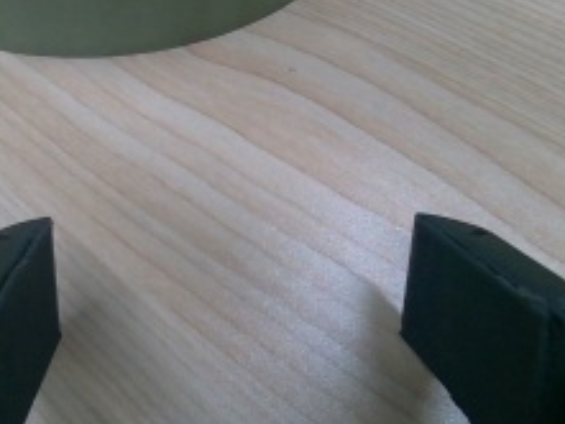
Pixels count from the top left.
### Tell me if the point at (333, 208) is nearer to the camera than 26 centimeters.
Yes.

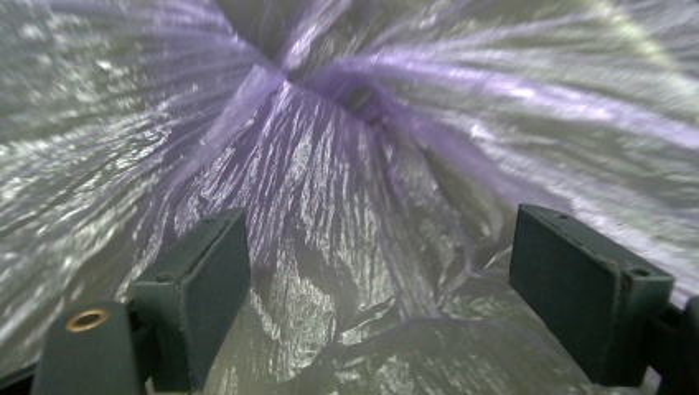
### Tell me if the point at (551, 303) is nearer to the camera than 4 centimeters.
No.

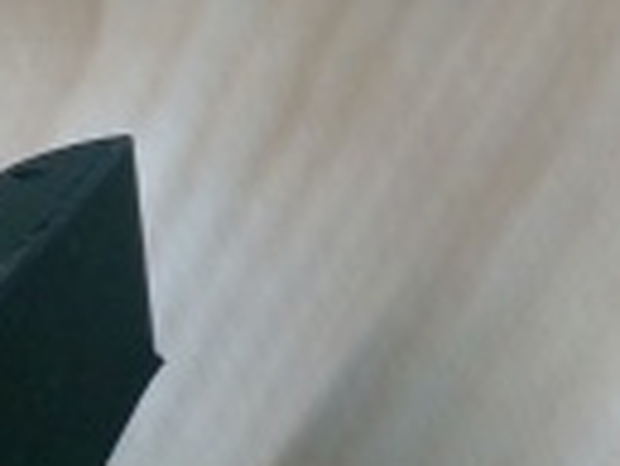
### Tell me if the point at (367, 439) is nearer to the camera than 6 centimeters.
No.

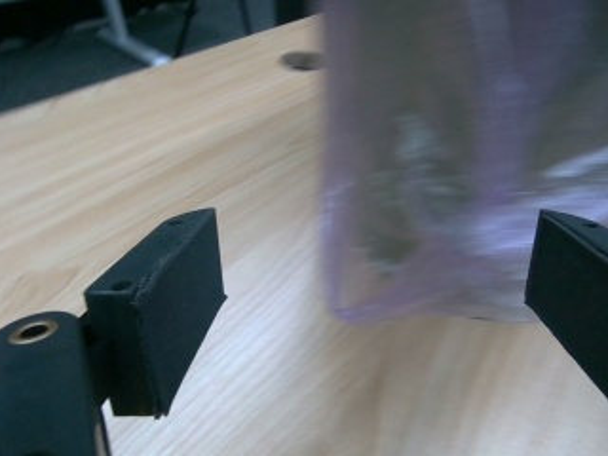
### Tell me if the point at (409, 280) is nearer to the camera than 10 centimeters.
No.

